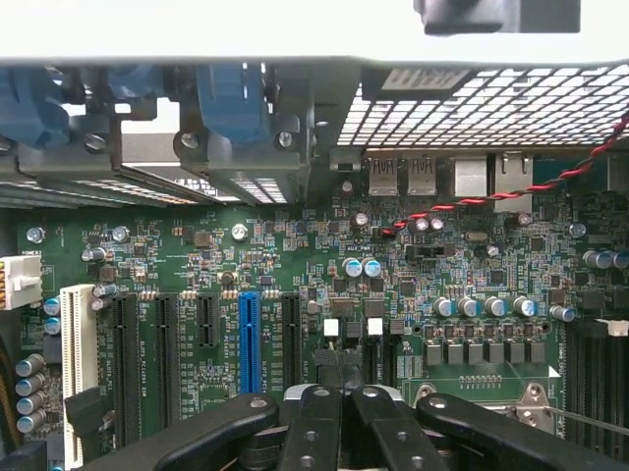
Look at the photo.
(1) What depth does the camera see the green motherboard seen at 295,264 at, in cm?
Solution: 19 cm
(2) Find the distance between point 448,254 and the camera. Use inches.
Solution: 8 in
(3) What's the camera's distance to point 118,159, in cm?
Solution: 8 cm
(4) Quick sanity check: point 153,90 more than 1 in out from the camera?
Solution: yes
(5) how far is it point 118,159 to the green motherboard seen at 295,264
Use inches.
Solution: 5 in
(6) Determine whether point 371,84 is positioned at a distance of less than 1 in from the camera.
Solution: no
